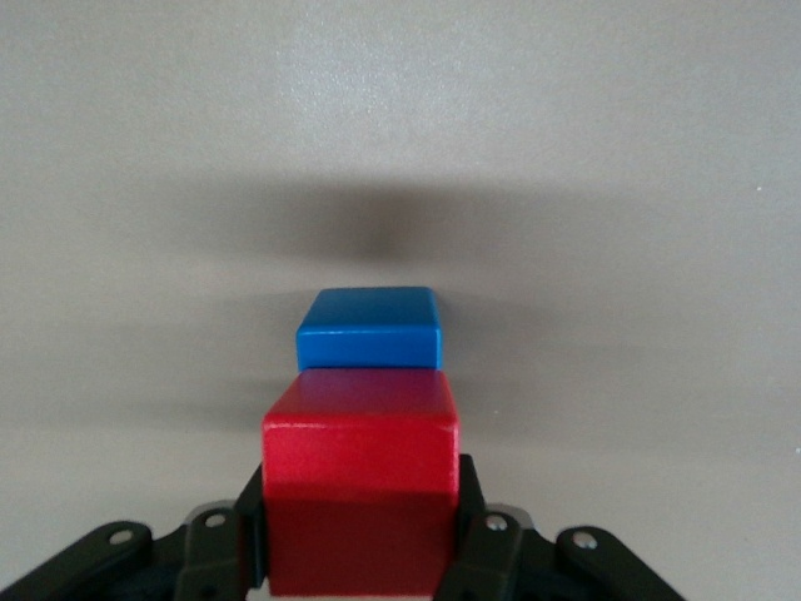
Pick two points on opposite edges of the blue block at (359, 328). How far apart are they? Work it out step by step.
Real size: about 4.8 cm
Opposite edges: (298, 329), (441, 327)
Apparent size = sqrt((441 - 298)^2 + (329 - 327)^2) = 143 px
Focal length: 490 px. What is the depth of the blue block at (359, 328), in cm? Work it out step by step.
Depth = focal length * real size / apparent size = 490 * 4.8 / 143 = 16.4 cm
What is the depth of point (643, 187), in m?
0.20
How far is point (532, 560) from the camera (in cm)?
10.8
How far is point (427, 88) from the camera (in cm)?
18.4
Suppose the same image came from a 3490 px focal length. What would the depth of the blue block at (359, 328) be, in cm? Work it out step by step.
Depth = focal length * real size / apparent size = 3490 * 4.8 / 143 = 117.1 cm
